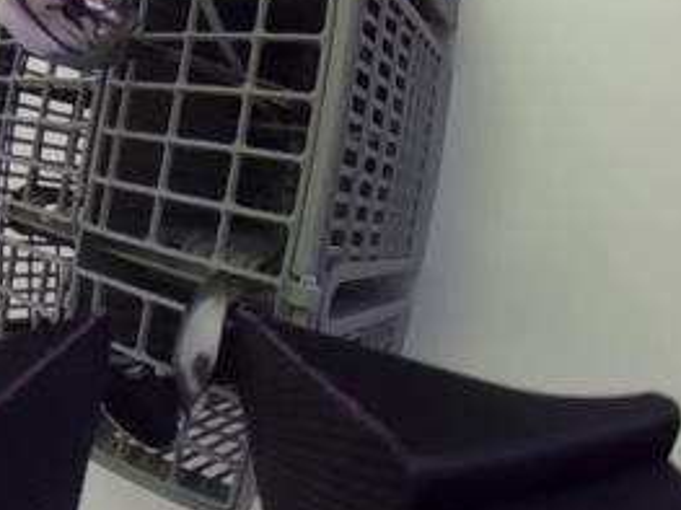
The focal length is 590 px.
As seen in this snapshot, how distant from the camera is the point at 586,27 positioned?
0.706 ft

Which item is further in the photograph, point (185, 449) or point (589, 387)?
point (589, 387)

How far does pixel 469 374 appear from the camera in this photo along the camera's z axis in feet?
0.777

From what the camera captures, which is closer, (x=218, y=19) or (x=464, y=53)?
(x=218, y=19)

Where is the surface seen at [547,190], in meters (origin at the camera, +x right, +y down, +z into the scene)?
(0.084, -0.023, 0.225)

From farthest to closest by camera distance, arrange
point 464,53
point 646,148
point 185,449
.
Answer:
point 464,53
point 646,148
point 185,449

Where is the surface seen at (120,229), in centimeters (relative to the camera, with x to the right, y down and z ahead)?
(-6.2, -0.7, 15.8)

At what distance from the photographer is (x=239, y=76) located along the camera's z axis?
0.148 m

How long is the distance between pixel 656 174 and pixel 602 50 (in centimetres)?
5.3

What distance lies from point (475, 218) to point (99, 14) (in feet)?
0.533

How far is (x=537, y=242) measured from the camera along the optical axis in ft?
0.744

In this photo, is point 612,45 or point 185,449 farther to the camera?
point 612,45

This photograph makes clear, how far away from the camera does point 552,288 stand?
0.224m

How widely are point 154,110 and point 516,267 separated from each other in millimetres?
152

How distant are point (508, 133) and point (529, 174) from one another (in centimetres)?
1.9

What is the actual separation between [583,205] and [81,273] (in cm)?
18.4

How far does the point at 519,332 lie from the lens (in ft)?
0.752

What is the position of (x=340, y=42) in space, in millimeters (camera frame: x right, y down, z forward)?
(1, -49, 131)

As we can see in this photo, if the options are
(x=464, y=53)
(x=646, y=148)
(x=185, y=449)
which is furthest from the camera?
(x=464, y=53)

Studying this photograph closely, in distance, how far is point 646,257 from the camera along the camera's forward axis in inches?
8.24

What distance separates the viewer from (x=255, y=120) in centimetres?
14.6

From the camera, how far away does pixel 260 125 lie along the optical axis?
144 millimetres
